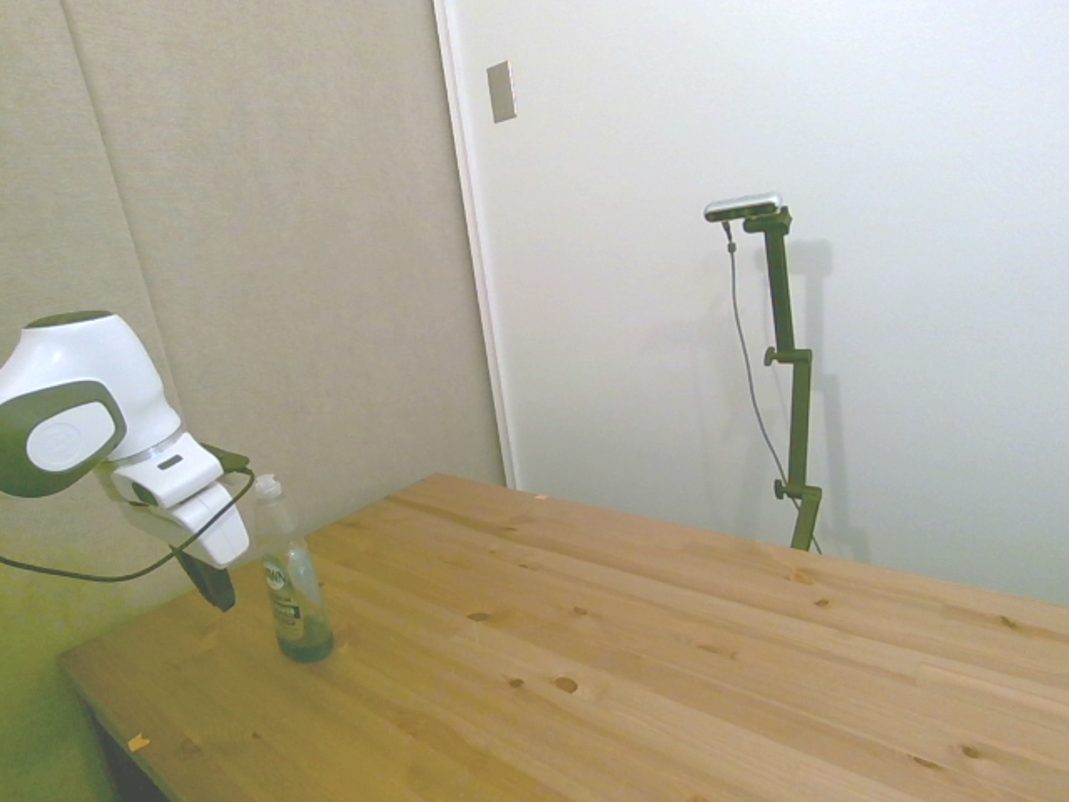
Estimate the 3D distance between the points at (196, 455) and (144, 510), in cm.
11.7
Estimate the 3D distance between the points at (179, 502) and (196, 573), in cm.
15.5
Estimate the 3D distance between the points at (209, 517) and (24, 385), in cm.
18.5
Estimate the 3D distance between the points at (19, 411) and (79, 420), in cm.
4.1
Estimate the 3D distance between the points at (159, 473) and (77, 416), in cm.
9.3
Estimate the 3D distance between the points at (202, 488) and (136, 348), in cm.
14.4
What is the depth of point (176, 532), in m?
0.661
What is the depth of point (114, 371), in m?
0.590
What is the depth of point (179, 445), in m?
0.645
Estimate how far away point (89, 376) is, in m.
0.568
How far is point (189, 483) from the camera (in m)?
0.613
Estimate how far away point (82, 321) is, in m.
0.572
